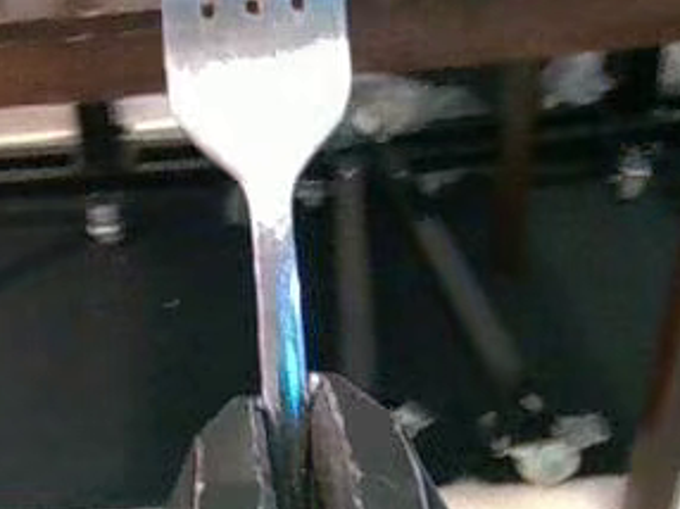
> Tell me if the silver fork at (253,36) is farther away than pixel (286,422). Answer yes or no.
yes
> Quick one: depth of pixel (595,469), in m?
about 1.138 m
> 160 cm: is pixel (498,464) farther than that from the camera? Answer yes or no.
no
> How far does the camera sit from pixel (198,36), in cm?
about 13.0 cm
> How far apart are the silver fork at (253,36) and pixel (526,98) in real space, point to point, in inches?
about 49.9 in
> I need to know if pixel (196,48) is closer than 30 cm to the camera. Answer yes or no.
yes
